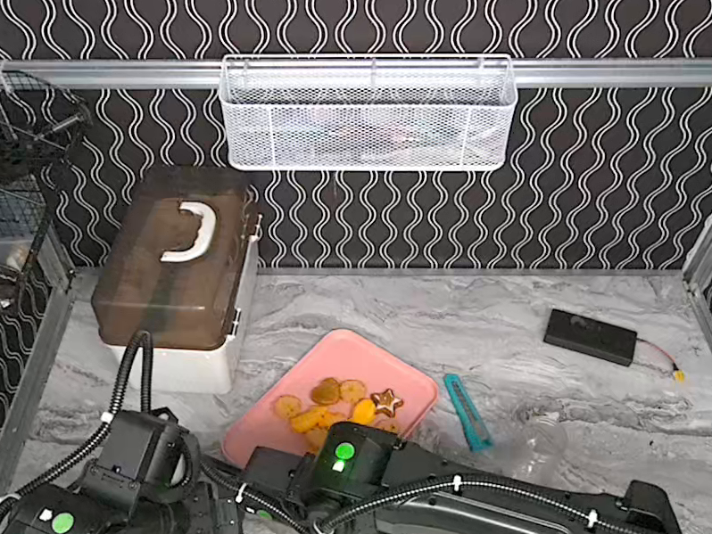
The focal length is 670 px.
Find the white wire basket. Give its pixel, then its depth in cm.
(340, 105), 60.8 cm
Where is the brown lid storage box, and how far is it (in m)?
(179, 261), 0.963 m
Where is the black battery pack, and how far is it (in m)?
(572, 332), 1.120 m
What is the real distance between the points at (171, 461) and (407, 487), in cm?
21.3
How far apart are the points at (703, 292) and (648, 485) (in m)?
0.91
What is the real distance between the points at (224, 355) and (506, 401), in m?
0.45
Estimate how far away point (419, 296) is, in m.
1.20
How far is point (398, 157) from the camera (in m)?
0.92
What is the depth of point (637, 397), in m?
1.06
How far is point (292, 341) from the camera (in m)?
1.13
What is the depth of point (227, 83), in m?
0.93
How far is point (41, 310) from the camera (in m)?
1.21
